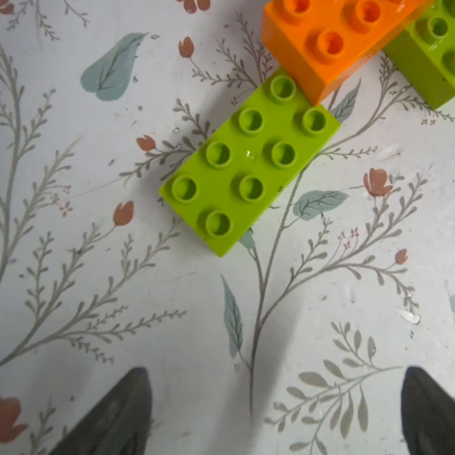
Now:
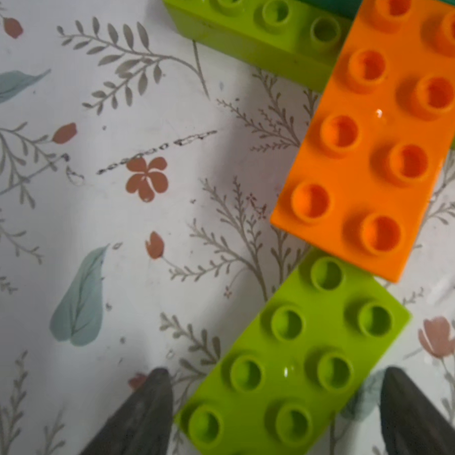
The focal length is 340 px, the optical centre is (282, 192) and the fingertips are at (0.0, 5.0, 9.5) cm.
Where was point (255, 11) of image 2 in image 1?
out of view
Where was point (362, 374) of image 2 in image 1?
[304, 159]
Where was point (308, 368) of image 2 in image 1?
[264, 151]
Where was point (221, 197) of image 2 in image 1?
[249, 31]
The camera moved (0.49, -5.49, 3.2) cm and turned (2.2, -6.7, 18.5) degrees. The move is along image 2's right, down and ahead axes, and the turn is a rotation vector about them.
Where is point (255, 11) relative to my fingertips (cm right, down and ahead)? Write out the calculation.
Match in image 1: out of view, so can't triangulate
Estimated depth ≈ 11.2 cm
Right of the camera ≈ -0.9 cm
Down from the camera ≈ -5.6 cm
From the fingertips = (right, down, depth) - fingertips = (-0.9, -5.6, 11.2) - (0.0, 5.0, 9.5) = (-0.9, -10.6, 1.7) cm
Between the fingers? no
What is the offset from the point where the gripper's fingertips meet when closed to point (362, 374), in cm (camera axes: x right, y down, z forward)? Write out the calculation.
Match in image 1: (304, 159)
Lens distortion: small
Without the rotation = (304, 159) rotated by (-2.2, 6.7, -18.5) degrees = (334, 160)
Disparity in y = 160 - 374 = -214 px
Pixels from centre = 160 - 192 = -32 px
Depth = (focal length · move down - pixels from centre · move ahead) / disparity = (340 · (-5.49) - (-32) · 3.2) / (-214) = (-1866.6 - (-102.4)) / (-214) = -1764.2 / (-214) = 8.2 cm
Right of the camera ≈ 2.0 cm
Down from the camera ≈ 4.2 cm
From the fingertips = (right, down, depth) - fingertips = (2.0, 4.2, 8.2) - (0.0, 5.0, 9.5) = (2.0, -0.8, -1.3) cm
Between the fingers? maybe
